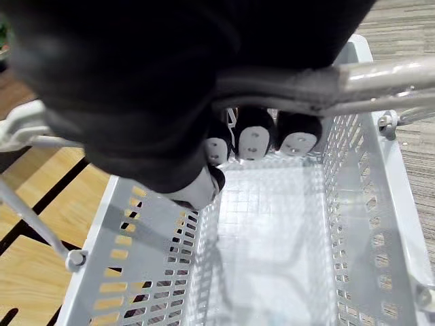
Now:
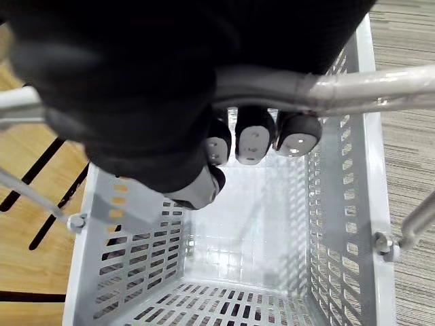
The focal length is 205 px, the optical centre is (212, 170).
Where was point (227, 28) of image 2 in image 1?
on the gripper
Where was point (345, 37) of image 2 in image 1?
on the gripper
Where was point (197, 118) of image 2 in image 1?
on the gripper
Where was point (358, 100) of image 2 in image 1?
on the gripper
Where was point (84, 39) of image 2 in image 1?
on the gripper
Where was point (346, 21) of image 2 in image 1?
on the gripper
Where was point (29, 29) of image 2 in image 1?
on the gripper
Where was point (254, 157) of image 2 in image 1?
on the gripper
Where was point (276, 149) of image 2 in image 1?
on the gripper
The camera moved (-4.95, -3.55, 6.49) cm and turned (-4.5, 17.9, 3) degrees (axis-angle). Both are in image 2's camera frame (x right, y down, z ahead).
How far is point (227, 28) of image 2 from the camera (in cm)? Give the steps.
Match in image 1: it moves with the camera, so can't triangulate
Depth by eye ≈ 4.9 cm
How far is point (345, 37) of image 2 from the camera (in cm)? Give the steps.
Match in image 1: it moves with the camera, so can't triangulate
Depth by eye ≈ 5.8 cm
